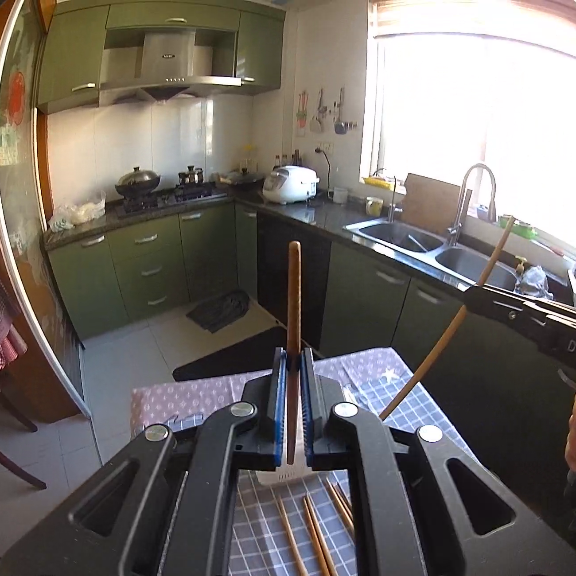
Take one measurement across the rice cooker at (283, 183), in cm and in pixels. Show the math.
Physical size ≈ 32.2 cm
Edge pixels: (263, 181), (316, 188)
Size in the image = √((316 − 263)² + (188 − 181)²) = 53 px
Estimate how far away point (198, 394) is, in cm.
50.7
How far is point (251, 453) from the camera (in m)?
0.07
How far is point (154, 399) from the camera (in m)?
0.48
